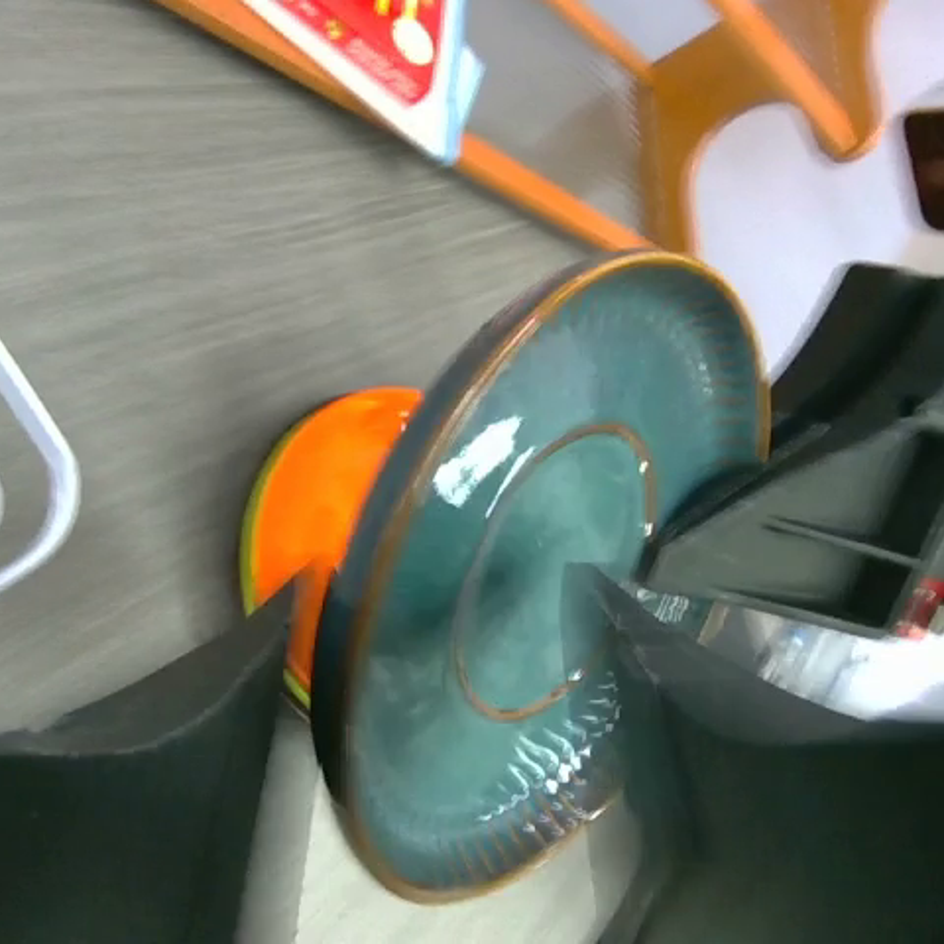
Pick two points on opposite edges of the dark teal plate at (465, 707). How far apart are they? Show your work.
Physical span ≈ 12.8 cm
Opposite edges: (389, 887), (660, 252)
Span in pixels = √((660 − 389)² + (887 − 252)²) = 690 px
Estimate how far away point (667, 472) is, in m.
0.187
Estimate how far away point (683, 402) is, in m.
0.178
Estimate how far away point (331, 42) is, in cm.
35.0
